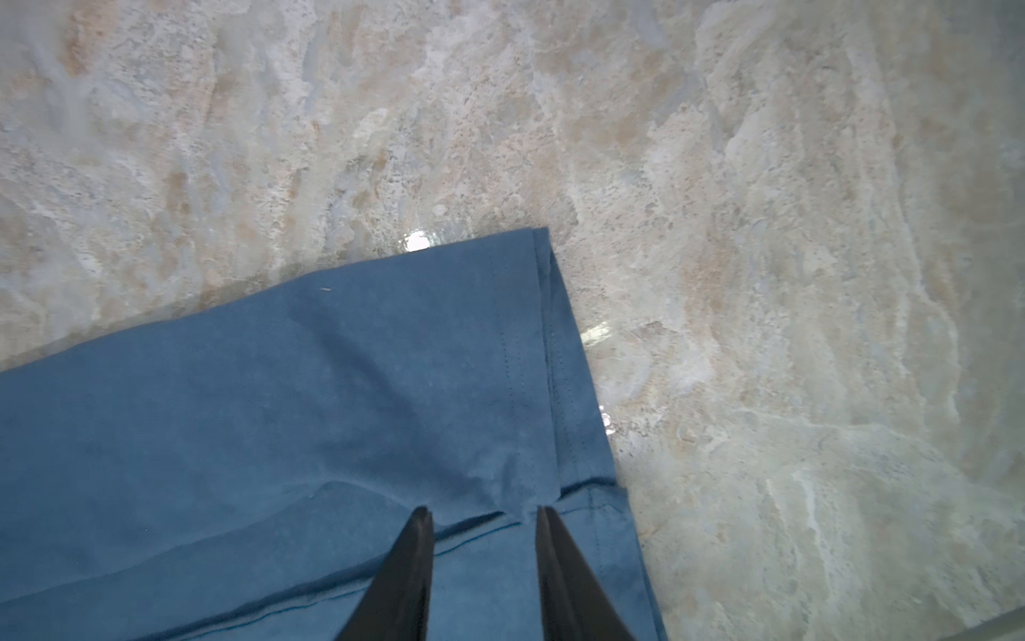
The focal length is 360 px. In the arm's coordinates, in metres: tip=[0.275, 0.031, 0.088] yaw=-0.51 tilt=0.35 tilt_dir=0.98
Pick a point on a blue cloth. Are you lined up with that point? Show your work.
Blue cloth: at (226, 448)
Spot straight below the gripper: (489, 415)
Error right in the image: about -0.124 m
Error up in the image: about -0.016 m
Image right, in the arm's axes = (cos(yaw), sin(yaw)) = (cos(-0.51), sin(-0.51)) = (0.873, -0.488)
Image up, in the arm's axes = (-sin(yaw), cos(yaw)) = (0.488, 0.873)
Move = error right * image right + error up * image up = -0.124 * (0.873, -0.488) + (-0.016) * (0.488, 0.873) = (-0.116, 0.047) m
Target = tip + move = (0.275, 0.031) + (-0.116, 0.047) = (0.159, 0.078) m
Length of the move = sqrt((-0.116)^2 + 0.047^2) = 0.125 m
Lined up (within 0.02 m)? 0.125 >= 0.02, so no
